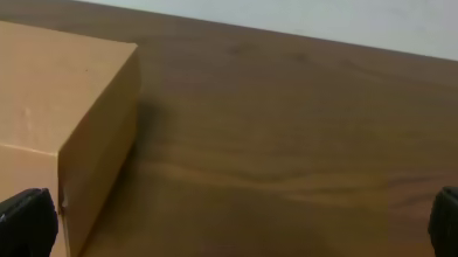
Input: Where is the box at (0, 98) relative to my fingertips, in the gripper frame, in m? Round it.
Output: left: 0.14 metres, down: 0.03 metres, forward: 0.12 metres
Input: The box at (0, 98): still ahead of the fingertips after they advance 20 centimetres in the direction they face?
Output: no
